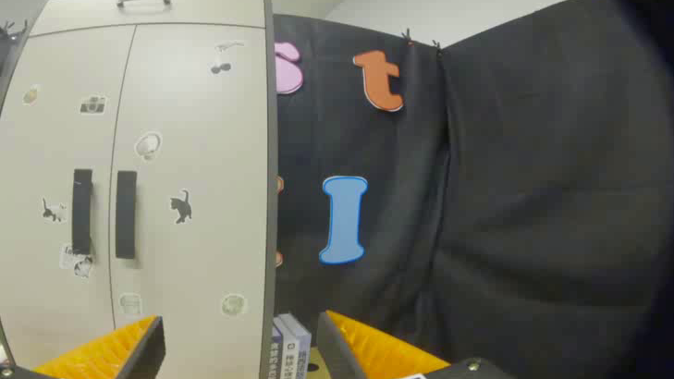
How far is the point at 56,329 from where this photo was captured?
30.0 centimetres

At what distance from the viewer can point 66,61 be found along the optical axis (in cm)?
34.3

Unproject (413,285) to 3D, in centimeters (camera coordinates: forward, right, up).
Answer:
(101.0, 30.0, -37.8)

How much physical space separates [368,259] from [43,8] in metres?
1.264

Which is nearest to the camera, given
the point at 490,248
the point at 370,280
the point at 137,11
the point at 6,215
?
the point at 6,215

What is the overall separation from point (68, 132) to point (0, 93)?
201 mm

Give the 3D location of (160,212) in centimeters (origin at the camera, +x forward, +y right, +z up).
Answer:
(43.4, -29.4, -4.4)

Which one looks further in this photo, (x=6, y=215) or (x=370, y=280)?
(x=370, y=280)

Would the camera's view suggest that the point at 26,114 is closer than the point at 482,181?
Yes

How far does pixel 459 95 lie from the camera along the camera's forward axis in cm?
98.1

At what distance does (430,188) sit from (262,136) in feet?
2.351

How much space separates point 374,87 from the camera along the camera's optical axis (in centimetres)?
101.7

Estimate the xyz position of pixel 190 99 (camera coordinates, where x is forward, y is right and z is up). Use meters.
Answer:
(0.472, -0.256, 0.193)

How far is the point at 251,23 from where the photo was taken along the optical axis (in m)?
0.534

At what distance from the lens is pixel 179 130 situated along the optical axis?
18.09 inches

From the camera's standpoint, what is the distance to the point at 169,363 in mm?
410

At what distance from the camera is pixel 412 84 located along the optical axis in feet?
3.507

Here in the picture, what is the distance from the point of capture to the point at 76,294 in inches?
13.42

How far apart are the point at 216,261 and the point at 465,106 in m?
0.959

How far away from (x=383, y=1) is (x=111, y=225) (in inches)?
71.96

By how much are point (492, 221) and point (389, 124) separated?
20.17 inches

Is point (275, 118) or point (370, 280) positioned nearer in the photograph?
point (275, 118)

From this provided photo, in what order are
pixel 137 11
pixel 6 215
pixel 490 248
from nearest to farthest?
pixel 6 215
pixel 137 11
pixel 490 248
